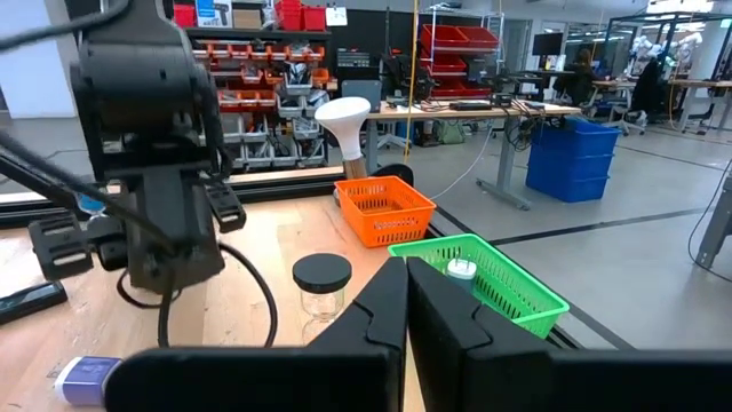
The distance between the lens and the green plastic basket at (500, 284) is 40.1 cm.
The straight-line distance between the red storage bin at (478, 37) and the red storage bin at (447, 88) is 102.3 cm.
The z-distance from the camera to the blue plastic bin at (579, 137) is 304.4 cm.
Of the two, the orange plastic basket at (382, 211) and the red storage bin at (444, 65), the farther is the red storage bin.
